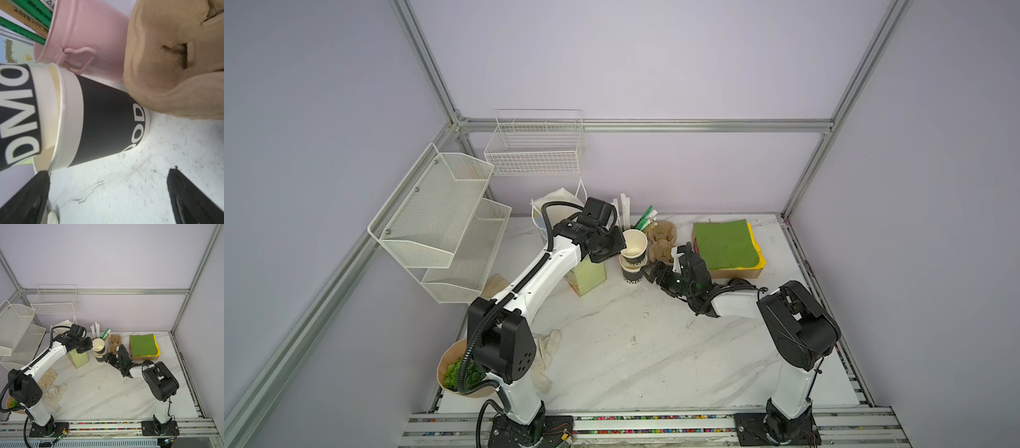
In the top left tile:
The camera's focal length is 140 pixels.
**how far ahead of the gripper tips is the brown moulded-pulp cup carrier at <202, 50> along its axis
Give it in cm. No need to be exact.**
5 cm

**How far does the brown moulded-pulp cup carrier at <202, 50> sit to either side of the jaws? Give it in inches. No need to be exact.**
3 in to the right

